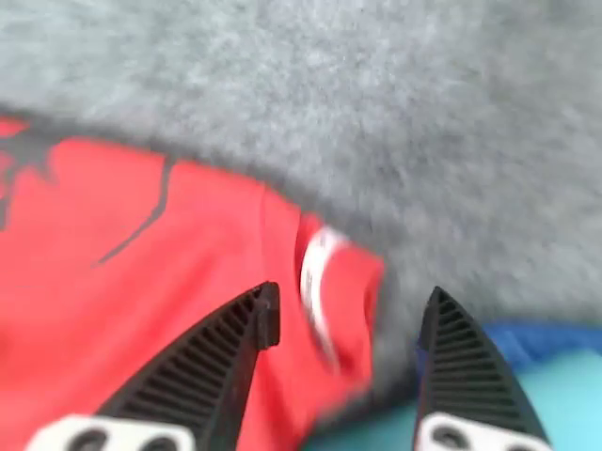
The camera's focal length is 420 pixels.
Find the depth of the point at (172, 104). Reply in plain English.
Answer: From where the picture was taken, the point at (172, 104) is about 16.5 cm away.
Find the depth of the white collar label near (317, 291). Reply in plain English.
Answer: From where the picture was taken, the white collar label near (317, 291) is about 17.8 cm away.
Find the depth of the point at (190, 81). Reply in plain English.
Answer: From where the picture was taken, the point at (190, 81) is about 16.3 cm away.
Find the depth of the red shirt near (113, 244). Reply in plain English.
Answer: From where the picture was taken, the red shirt near (113, 244) is about 16.9 cm away.
